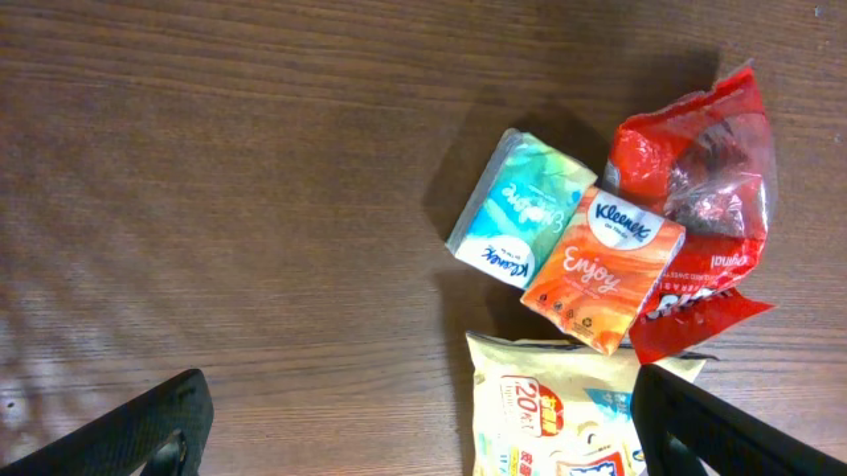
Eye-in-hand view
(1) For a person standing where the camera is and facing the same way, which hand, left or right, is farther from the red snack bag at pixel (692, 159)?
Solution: left
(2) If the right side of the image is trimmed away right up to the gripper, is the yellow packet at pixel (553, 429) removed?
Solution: yes
